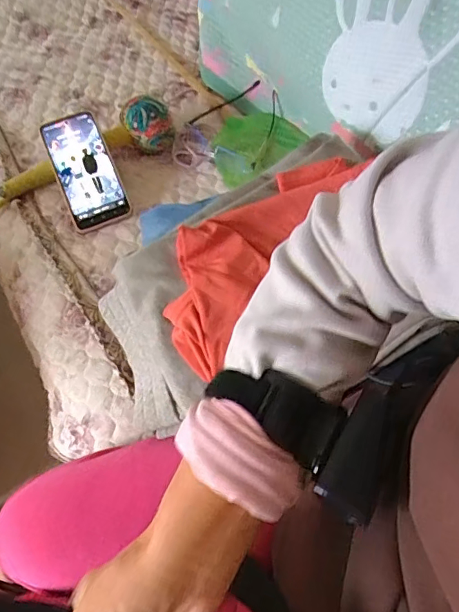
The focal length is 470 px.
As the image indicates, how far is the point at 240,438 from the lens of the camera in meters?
0.25

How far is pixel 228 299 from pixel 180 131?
408mm

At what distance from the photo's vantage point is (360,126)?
55.2 cm

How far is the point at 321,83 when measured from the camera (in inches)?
23.10

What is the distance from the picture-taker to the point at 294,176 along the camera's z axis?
0.49 meters

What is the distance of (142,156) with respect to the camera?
71.0 cm

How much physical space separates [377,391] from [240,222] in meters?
0.25

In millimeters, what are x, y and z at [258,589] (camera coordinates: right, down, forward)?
(23, 218, 363)

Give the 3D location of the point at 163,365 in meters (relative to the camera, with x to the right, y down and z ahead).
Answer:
(-0.062, 0.056, 0.445)

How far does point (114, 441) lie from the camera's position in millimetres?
520

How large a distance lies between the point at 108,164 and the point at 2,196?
15.0 cm

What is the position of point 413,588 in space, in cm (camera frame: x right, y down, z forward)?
(9.5, 14.6, 24.3)

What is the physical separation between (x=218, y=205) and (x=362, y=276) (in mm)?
267

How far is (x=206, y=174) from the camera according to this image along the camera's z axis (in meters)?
0.70

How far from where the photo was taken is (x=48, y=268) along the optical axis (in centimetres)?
60.0

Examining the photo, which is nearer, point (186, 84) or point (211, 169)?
point (211, 169)

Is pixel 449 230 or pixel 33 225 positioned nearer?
pixel 449 230

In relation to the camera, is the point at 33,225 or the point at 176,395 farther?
the point at 33,225

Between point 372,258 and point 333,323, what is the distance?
0.04 metres

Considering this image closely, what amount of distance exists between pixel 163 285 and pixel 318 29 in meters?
0.39

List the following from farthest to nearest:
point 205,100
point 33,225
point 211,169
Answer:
point 205,100, point 211,169, point 33,225

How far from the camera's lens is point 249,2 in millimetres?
717

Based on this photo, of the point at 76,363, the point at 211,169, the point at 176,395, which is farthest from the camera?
the point at 211,169
